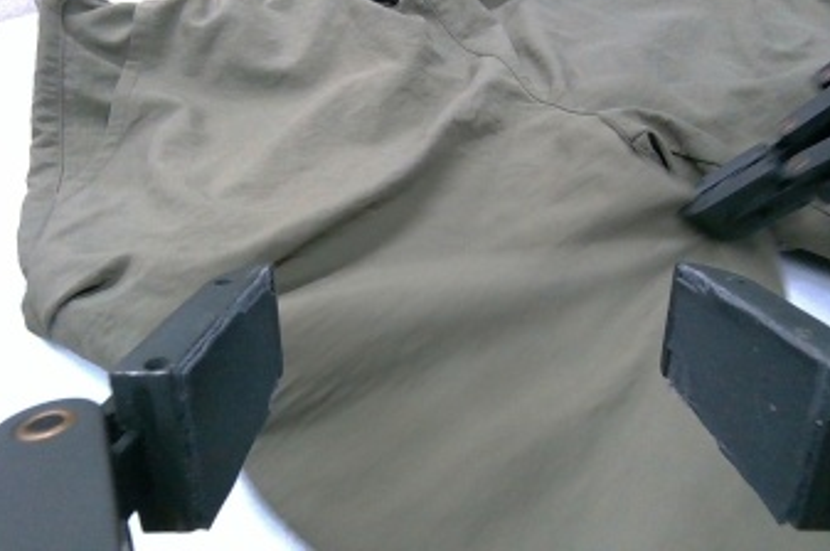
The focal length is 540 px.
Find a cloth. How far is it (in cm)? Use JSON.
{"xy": [444, 151], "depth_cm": 26.4}
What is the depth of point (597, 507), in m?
0.173
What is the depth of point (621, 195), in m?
0.246
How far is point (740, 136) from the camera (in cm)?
28.7
